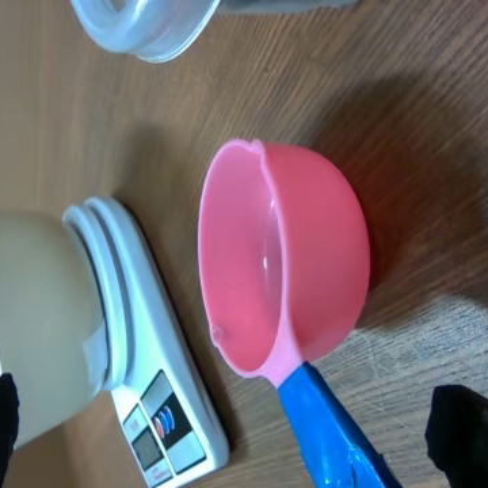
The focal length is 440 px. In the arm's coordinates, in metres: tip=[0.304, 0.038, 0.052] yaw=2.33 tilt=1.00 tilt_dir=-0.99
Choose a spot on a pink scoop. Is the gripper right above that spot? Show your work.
Pink scoop: pixel (263, 244)
Spot straight below the gripper: (417, 328)
Gap right in the image ~ -0.061 m
Gap up in the image ~ 0.013 m
Image right, in the arm's axes = (cos(yaw), sin(yaw)) = (cos(2.33), sin(2.33)) = (-0.688, 0.725)
Image up, in the arm's axes = (-sin(yaw), cos(yaw)) = (-0.725, -0.688)
Move = gap right * image right + gap up * image up = -0.061 * (-0.688, 0.725) + 0.013 * (-0.725, -0.688) = (0.033, -0.053) m
Target = tip + move = (0.304, 0.038) + (0.033, -0.053) = (0.337, -0.015) m
Distance to move = sqrt(0.033**2 + (-0.053)**2) = 0.062 m
Lined up (within 0.02 m)? 0.062 >= 0.02, so no
